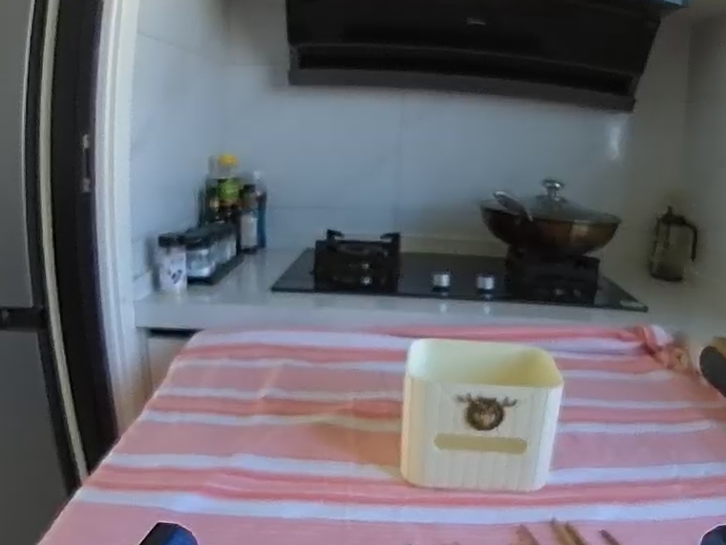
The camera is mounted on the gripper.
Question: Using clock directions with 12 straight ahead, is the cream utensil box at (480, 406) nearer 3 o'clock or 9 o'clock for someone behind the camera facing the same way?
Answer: 3 o'clock

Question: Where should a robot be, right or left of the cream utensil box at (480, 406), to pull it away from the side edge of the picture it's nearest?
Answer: left

